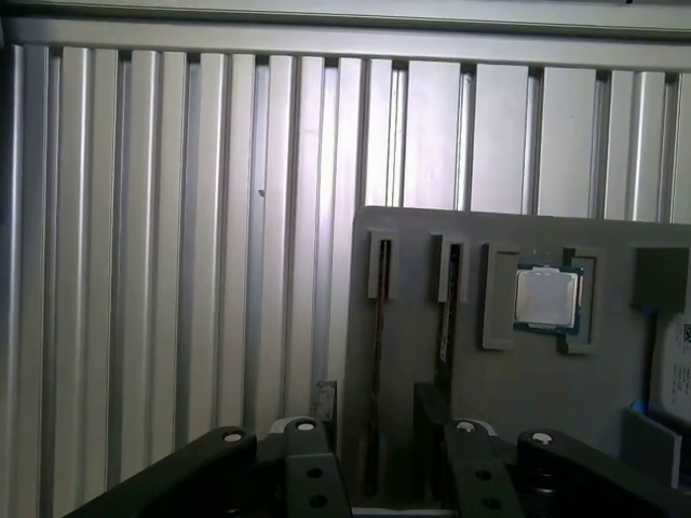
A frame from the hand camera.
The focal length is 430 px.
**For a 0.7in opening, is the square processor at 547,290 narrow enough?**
No.

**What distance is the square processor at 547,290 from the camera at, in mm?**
About 232mm.

